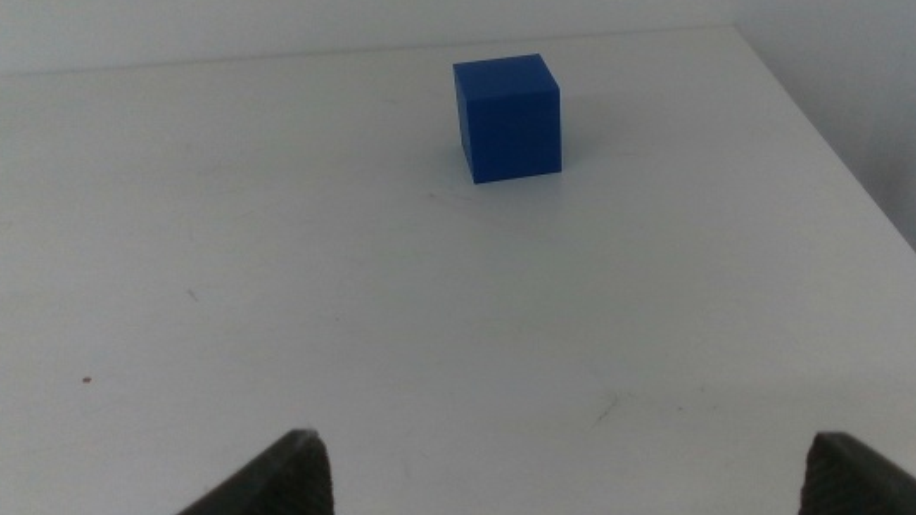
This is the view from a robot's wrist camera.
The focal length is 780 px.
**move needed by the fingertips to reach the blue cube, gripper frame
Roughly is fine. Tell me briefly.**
The fingertips need to go 2cm to the left, 1cm up and 33cm forward.

